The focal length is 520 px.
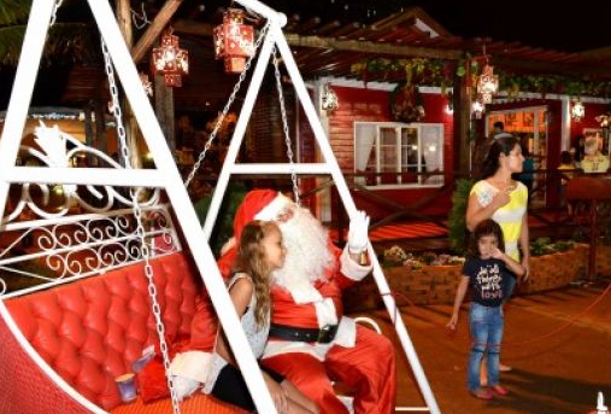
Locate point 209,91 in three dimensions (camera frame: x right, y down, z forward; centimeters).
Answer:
(-222, -267, 1214)

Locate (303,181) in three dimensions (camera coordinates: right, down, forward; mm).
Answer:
(-52, -569, 11742)

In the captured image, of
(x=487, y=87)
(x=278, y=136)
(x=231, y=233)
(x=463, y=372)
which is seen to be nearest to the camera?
(x=463, y=372)

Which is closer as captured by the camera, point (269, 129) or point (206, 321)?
point (206, 321)

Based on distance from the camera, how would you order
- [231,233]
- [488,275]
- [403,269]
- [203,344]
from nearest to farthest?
[203,344] → [488,275] → [231,233] → [403,269]

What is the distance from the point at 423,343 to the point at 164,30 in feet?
15.6

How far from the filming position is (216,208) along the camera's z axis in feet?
11.7

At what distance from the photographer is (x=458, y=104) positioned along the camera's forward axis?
957 cm

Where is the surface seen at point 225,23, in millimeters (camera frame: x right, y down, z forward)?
(-866, -1998, 5736)

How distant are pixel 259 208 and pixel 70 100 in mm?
12927

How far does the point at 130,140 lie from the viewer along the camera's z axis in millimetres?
6115

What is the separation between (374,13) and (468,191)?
17.4m

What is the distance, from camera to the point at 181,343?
3630 millimetres

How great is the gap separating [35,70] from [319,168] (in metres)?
1.91

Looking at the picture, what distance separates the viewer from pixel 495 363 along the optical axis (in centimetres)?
432

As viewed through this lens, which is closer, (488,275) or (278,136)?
(488,275)

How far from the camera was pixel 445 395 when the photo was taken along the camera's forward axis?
443 centimetres

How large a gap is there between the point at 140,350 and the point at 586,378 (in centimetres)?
392

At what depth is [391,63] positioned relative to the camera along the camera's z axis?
9.56 m

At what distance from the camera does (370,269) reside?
3332 mm

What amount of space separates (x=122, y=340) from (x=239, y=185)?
3.26 m

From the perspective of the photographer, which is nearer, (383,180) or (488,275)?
(488,275)

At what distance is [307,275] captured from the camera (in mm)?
3292
